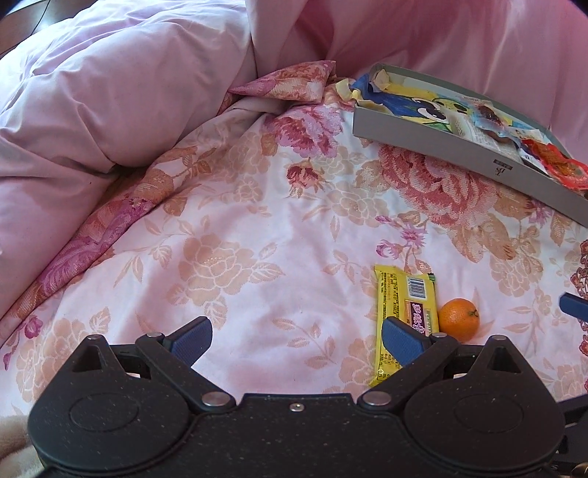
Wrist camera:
Pixel (379, 270) lies at a distance from the shallow grey box at pixel (434, 142) of about 14 cm.
The camera is separated from the bunched pale pink duvet at pixel (110, 92) by 18 cm.
In camera coordinates, the shallow grey box at pixel (434, 142) has a depth of 24 cm.
Pixel (213, 229) is at a depth of 24 cm.
Between pixel (109, 181) and the small orange at pixel (459, 319), the one that lies farther from the camera is pixel (109, 181).
The direct distance between the bunched pale pink duvet at pixel (110, 92) and the small orange at pixel (459, 319) works out to 37 cm.
The camera depth at pixel (242, 86) is 31 cm.
